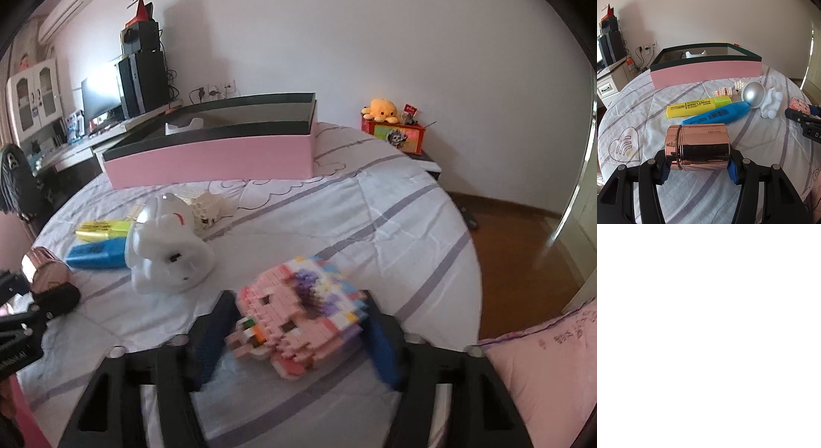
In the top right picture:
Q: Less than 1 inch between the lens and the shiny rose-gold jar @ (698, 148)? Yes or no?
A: no
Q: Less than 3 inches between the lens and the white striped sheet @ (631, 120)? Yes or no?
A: no
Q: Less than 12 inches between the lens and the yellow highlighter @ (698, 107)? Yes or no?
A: yes
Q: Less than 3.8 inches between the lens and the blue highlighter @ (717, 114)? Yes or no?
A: no
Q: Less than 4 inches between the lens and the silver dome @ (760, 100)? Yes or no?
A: no
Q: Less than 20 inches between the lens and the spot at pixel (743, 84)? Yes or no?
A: yes
